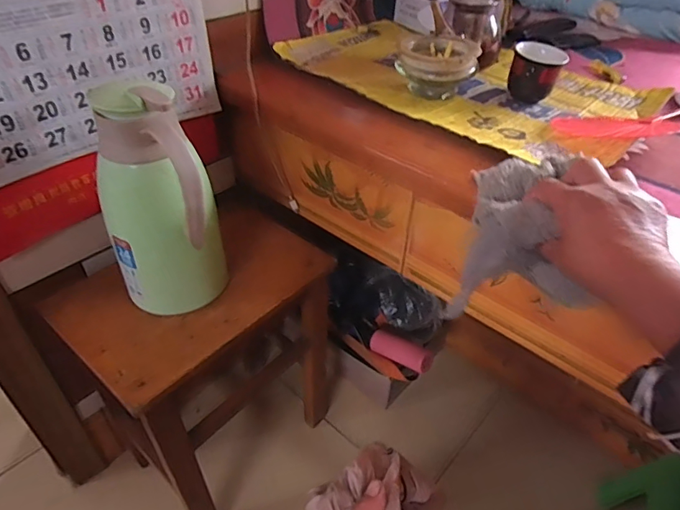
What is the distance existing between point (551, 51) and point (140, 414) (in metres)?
0.705

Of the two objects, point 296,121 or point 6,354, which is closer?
point 296,121

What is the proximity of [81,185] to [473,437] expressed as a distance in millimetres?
869

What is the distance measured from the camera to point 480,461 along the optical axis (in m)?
0.967

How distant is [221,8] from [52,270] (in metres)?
0.427

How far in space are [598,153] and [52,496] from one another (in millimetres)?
1206

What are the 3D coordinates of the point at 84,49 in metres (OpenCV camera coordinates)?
(-0.292, -0.235, 0.543)

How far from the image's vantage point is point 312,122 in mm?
591

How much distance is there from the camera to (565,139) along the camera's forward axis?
58.2 centimetres

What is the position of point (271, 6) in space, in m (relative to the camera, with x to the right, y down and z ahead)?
(-0.104, -0.379, 0.725)

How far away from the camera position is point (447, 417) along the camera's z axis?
1047mm

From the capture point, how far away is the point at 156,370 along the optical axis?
552 millimetres

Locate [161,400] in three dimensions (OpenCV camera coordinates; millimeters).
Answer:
(-210, 171, 559)

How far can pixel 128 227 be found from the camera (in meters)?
0.541

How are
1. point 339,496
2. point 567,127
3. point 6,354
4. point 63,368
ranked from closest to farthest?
point 339,496, point 567,127, point 6,354, point 63,368

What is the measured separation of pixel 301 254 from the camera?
0.712 meters

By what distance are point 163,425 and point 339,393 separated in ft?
1.666

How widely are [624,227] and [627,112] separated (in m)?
0.416

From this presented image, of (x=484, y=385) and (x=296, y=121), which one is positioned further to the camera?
(x=484, y=385)

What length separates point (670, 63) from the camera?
85.3cm

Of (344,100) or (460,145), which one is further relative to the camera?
(344,100)

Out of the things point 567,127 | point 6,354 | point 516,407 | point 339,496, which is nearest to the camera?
point 339,496

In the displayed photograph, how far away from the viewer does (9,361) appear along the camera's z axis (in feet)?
2.244
